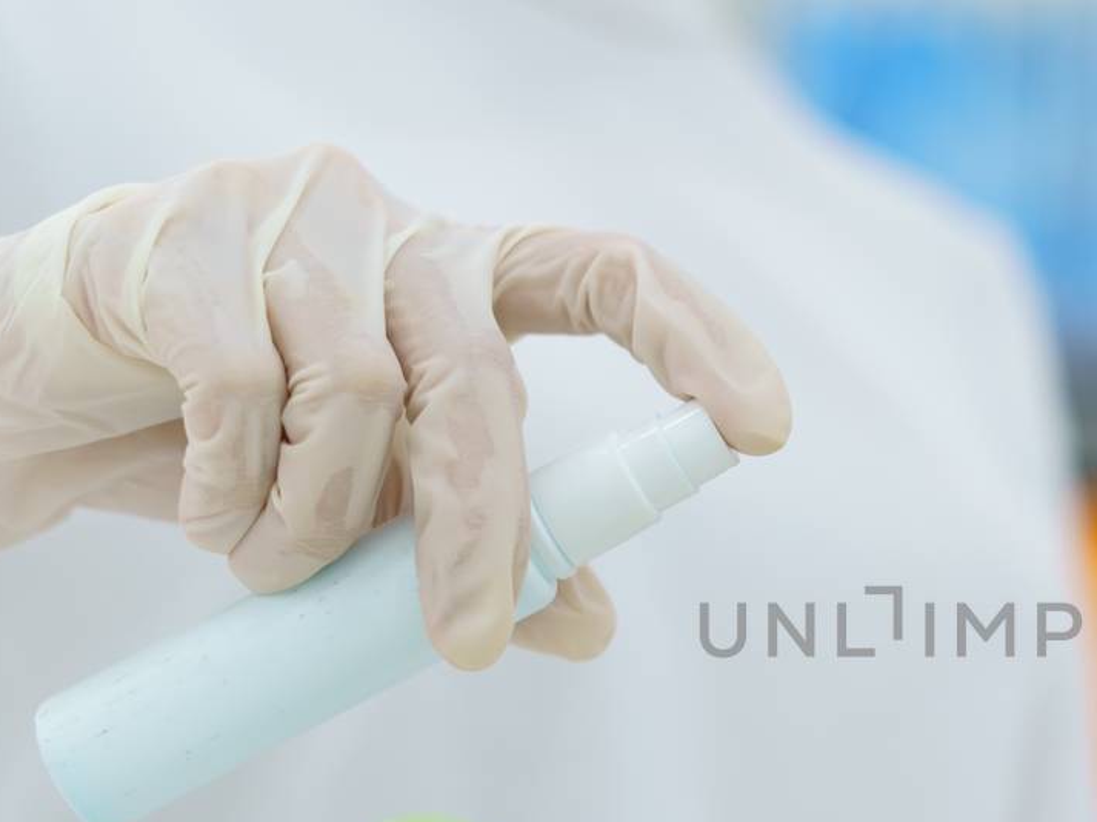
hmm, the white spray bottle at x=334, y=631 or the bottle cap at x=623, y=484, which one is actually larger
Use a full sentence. Comparing the white spray bottle at x=334, y=631 and the bottle cap at x=623, y=484, the one that measures more along its longest axis is the white spray bottle.
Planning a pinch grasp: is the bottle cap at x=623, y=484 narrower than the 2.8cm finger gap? Yep
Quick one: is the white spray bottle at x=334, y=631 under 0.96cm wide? Nope
